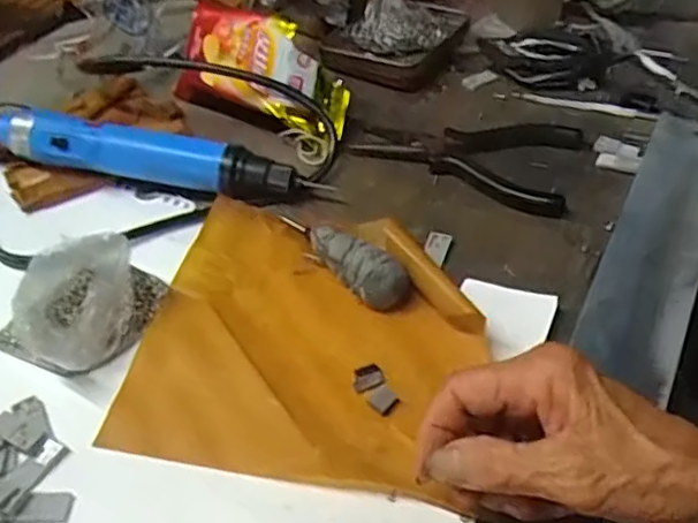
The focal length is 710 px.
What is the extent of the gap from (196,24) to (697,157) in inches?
15.21

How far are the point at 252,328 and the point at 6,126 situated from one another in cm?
25.3

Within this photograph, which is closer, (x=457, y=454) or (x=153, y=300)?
(x=457, y=454)

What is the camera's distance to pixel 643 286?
16.09 inches

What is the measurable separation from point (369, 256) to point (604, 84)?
293 millimetres

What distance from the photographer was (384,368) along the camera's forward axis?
0.375m

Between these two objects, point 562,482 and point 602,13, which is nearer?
point 562,482

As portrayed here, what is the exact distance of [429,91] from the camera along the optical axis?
583 mm

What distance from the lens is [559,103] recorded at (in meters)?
0.558

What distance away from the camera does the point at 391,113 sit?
0.571 metres

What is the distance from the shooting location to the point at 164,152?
1.587ft

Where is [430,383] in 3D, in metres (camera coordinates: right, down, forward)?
(0.041, 0.062, 0.363)

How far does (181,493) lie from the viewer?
32.9 cm

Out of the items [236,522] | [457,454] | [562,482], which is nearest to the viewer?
[562,482]

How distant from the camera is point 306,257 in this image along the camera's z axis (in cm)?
43.4

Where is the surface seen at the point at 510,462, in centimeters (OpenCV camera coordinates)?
(6.0, 7.4, 26.3)

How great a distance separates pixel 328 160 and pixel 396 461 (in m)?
0.241

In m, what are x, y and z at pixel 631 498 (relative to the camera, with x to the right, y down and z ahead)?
(0.100, 0.083, 0.251)

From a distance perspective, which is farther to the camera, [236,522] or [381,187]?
[381,187]

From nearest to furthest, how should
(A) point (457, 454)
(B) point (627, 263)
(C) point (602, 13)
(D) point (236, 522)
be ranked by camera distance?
(A) point (457, 454), (D) point (236, 522), (B) point (627, 263), (C) point (602, 13)

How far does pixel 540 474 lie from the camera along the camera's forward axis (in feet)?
0.844

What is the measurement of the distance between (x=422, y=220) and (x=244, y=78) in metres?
0.168

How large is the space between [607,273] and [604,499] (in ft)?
0.629
